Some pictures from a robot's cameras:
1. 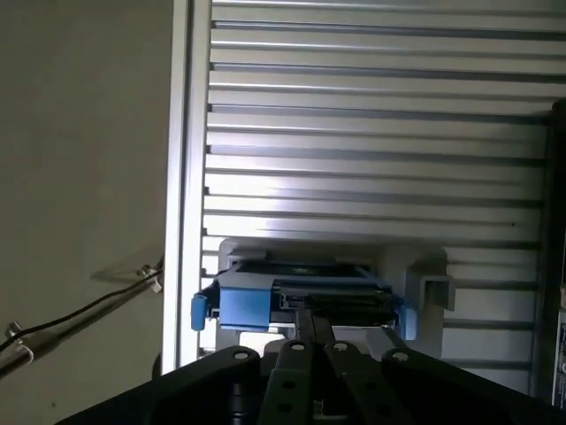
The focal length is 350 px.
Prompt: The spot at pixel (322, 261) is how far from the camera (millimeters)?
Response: 333

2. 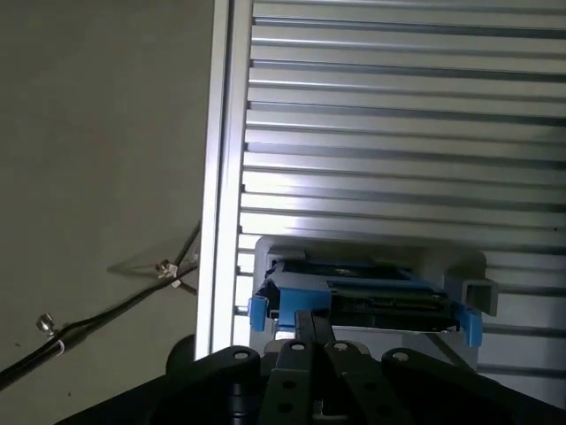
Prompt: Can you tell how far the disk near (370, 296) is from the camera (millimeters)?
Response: 192

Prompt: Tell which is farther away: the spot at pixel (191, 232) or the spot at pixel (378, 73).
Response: spot at pixel (191, 232)

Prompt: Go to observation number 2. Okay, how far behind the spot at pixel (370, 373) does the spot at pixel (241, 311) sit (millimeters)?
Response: 247

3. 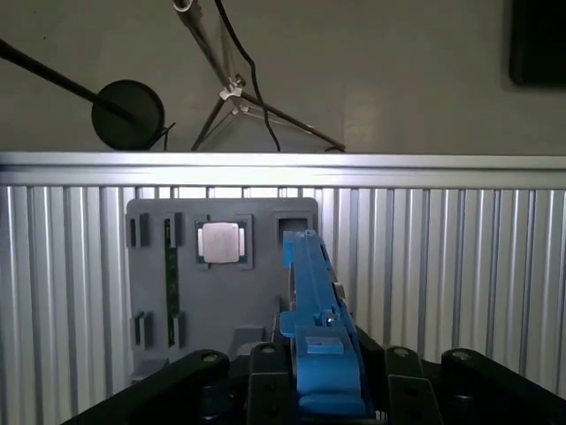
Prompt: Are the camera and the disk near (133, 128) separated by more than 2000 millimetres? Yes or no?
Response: no

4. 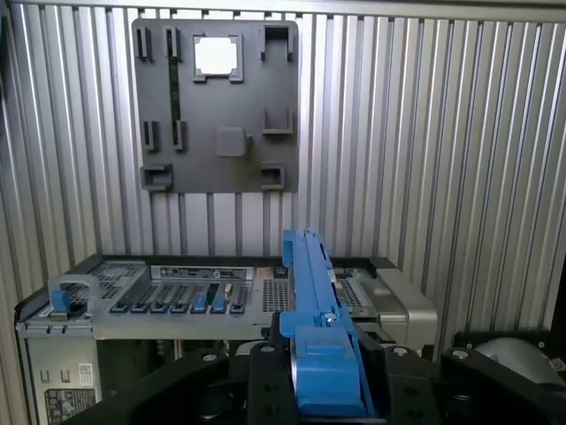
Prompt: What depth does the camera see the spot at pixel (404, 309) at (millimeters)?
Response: 363

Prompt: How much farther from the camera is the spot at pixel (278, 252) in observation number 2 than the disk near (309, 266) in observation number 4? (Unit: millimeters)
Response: 130

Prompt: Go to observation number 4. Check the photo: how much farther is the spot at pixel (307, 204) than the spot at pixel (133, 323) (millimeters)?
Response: 155

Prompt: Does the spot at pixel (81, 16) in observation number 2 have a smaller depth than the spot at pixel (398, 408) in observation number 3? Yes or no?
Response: no

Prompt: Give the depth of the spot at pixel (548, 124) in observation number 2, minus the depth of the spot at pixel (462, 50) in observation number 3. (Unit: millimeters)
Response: -868

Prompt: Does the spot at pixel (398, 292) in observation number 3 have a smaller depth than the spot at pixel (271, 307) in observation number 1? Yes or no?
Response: no

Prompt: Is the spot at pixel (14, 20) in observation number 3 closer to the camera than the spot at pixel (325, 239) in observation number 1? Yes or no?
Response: no

